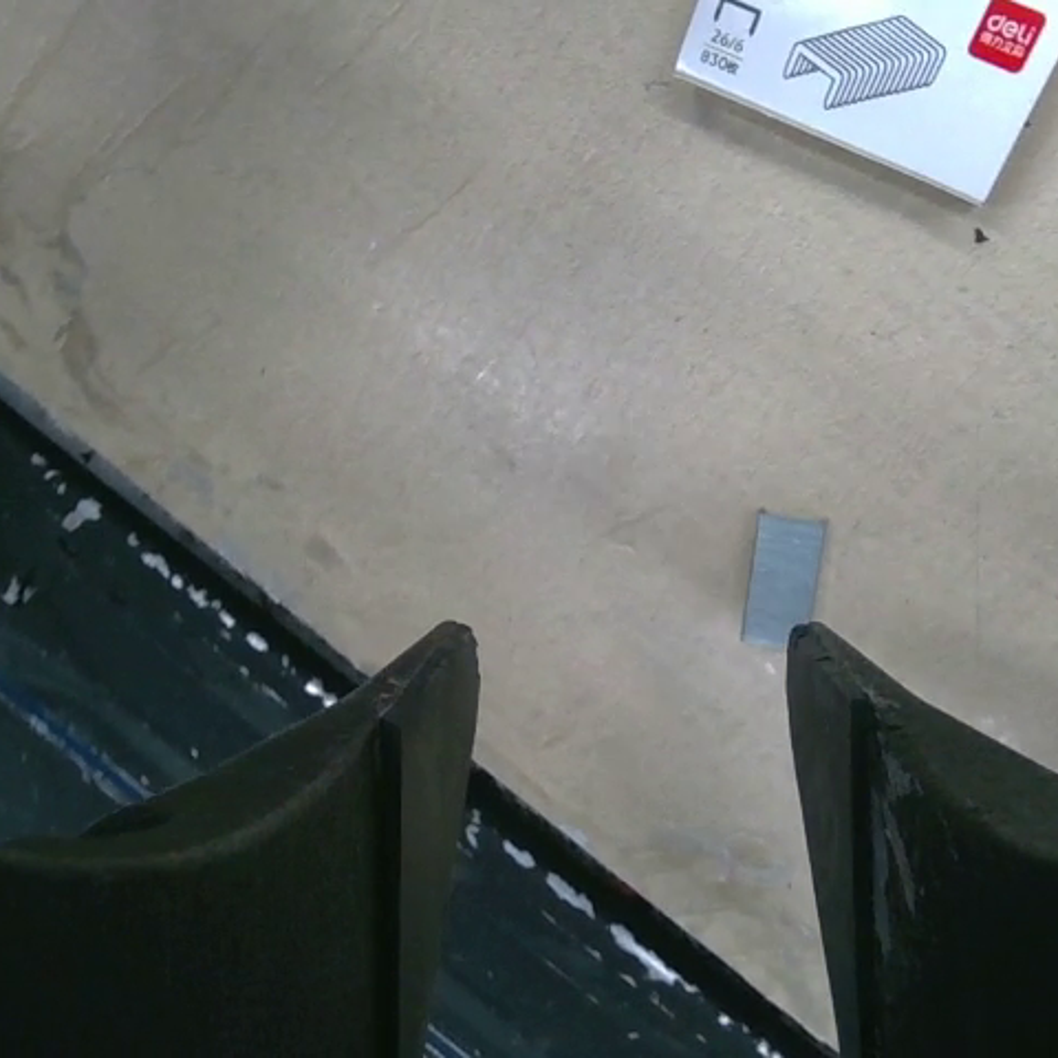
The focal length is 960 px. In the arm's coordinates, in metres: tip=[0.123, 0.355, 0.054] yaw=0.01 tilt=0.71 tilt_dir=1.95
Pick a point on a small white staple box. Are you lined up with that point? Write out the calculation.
Small white staple box: pixel (907, 78)
Spot straight below the gripper: (700, 570)
Offset right in the picture: about 0.036 m
Offset up in the picture: about 0.085 m
Picture right, in the arm's axes = (cos(yaw), sin(yaw)) = (cos(0.01), sin(0.01)) = (1.000, 0.010)
Picture up, in the arm's axes = (-sin(yaw), cos(yaw)) = (-0.010, 1.000)
Move = offset right * picture right + offset up * picture up = 0.036 * (1.000, 0.010) + 0.085 * (-0.010, 1.000) = (0.035, 0.085) m
Goal = tip + move = (0.123, 0.355) + (0.035, 0.085) = (0.158, 0.440) m
Distance to move = sqrt(0.035^2 + 0.085^2) = 0.092 m
Lined up (within 0.02 m)? 0.092 >= 0.02, so no
